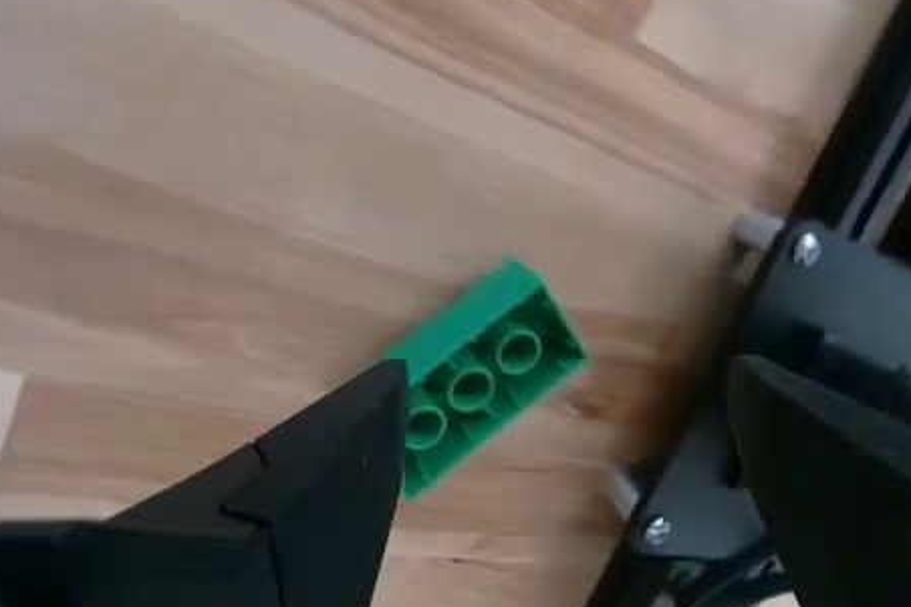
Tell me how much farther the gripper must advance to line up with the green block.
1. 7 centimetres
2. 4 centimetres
1
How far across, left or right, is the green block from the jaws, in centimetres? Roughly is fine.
2 centimetres left
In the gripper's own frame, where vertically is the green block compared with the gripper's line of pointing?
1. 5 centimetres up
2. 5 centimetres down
2
